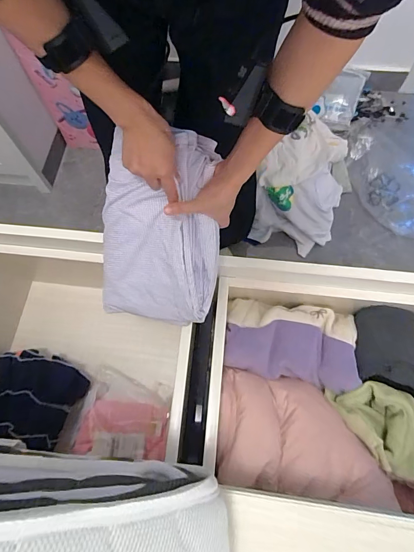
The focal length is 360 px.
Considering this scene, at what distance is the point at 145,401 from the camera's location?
2.648 ft

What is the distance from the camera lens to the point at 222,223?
55.5 cm

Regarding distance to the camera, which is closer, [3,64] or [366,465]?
[366,465]

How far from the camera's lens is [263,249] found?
107.6cm

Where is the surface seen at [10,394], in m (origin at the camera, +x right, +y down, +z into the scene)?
(-0.385, 0.215, 0.721)

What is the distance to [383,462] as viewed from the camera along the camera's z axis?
67.9 centimetres

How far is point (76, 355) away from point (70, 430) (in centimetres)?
15.9

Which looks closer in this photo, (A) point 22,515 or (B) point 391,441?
(A) point 22,515

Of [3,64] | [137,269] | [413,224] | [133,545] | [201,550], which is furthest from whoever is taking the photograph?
[413,224]

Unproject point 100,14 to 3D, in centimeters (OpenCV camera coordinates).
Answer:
(-11.4, -27.9, 33.0)

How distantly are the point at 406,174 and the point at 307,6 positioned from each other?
932 mm

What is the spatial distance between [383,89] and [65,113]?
1082 millimetres

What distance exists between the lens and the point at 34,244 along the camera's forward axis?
763 millimetres

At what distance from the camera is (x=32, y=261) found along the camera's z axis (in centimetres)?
90.1

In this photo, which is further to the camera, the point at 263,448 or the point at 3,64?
the point at 3,64

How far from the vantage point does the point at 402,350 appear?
708 mm

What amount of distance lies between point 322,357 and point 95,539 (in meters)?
0.513

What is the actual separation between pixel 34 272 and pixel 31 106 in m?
0.470

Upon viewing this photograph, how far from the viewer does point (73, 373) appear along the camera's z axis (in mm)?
805

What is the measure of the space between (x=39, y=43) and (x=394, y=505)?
793 mm

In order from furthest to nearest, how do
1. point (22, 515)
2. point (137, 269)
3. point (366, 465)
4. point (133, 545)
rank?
point (366, 465), point (137, 269), point (133, 545), point (22, 515)

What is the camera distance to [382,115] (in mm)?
1183

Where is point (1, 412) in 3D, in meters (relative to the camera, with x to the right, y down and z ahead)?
(-0.400, 0.248, 0.720)
